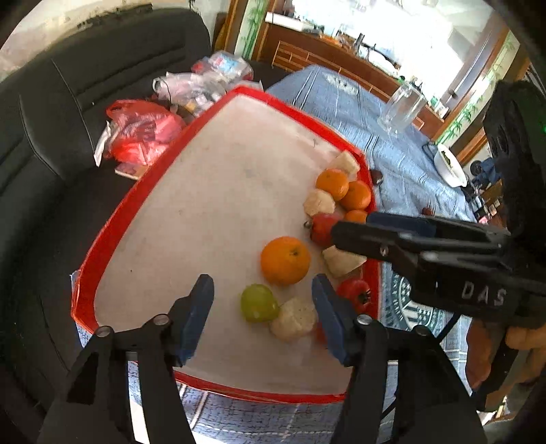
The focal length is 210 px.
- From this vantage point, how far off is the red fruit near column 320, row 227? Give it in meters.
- 0.175 meters
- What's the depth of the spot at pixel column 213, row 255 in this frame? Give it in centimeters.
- 14.8 centimeters
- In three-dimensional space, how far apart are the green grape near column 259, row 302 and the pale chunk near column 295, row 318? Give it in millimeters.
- 25 millimeters
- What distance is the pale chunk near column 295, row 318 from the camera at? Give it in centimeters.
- 12.2 centimeters
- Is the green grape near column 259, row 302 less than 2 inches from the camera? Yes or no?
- no
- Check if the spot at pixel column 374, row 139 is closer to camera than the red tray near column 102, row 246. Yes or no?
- no
